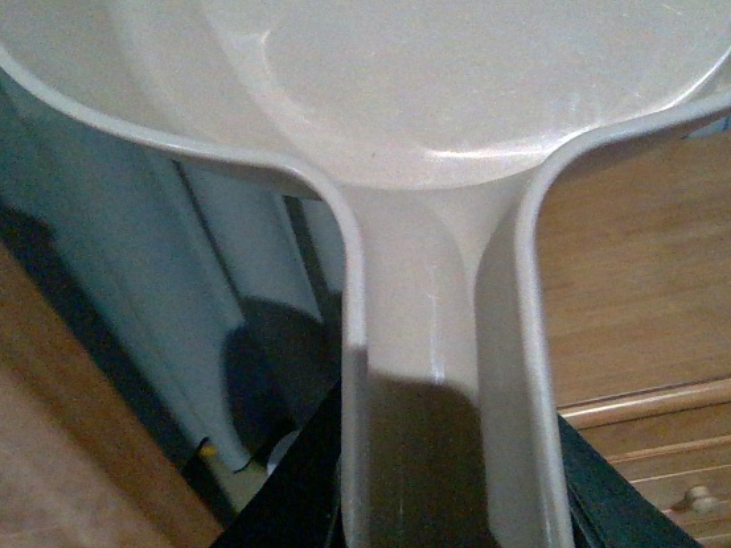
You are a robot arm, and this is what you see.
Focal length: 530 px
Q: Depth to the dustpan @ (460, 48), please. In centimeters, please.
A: Around 15.4 centimeters.
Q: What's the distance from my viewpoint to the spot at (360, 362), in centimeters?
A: Depth: 7.2 centimeters.
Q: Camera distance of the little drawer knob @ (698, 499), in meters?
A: Close to 0.501 meters.
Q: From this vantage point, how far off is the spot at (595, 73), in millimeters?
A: Its depth is about 146 millimeters.
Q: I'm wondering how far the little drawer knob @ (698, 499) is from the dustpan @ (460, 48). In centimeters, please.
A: roughly 53.8 centimeters
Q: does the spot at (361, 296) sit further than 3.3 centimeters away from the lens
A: Yes.
